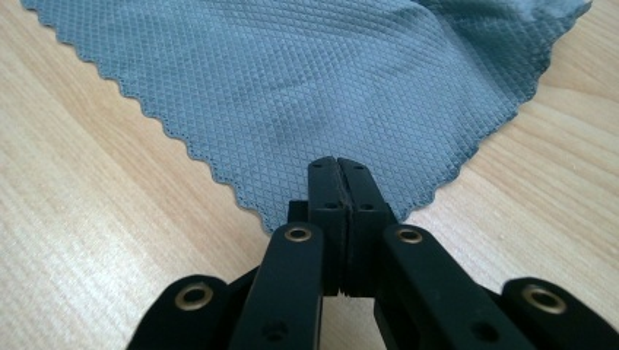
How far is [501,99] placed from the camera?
14.0 centimetres

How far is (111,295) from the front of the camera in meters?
0.096

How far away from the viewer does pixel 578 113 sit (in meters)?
0.141

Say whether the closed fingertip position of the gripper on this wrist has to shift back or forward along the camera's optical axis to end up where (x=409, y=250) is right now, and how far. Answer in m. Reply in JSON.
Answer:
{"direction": "back", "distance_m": 0.047}

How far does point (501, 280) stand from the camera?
0.107m

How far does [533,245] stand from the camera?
113 millimetres

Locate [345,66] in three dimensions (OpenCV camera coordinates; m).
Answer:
(0.016, -0.048, 0.141)

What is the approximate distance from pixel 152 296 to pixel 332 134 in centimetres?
8.3

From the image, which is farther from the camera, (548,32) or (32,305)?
(548,32)

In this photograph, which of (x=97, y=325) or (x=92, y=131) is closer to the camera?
(x=97, y=325)

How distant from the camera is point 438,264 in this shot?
0.061m

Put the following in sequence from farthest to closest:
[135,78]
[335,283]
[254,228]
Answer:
[135,78]
[254,228]
[335,283]

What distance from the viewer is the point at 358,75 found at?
0.458ft

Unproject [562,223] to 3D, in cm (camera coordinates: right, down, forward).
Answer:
(9.5, 1.8, 11.8)

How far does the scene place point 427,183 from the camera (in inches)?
4.73

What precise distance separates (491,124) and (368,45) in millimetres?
64

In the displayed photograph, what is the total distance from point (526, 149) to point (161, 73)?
0.508ft

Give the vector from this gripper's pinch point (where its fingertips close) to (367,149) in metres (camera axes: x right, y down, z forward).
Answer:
(0.014, -0.016, 0.012)

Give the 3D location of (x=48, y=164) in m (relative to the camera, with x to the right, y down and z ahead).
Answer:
(-0.093, -0.004, 0.112)

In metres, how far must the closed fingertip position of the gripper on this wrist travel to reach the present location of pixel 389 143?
0.033

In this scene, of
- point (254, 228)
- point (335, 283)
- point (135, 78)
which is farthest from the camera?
point (135, 78)

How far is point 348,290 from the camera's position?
3.05 inches

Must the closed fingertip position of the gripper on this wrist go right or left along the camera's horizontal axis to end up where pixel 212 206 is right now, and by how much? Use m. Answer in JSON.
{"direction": "left", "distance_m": 0.042}

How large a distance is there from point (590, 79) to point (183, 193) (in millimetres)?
190

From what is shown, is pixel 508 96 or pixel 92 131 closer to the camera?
pixel 92 131

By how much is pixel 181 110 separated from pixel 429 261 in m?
0.107

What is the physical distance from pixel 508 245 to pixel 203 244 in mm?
106
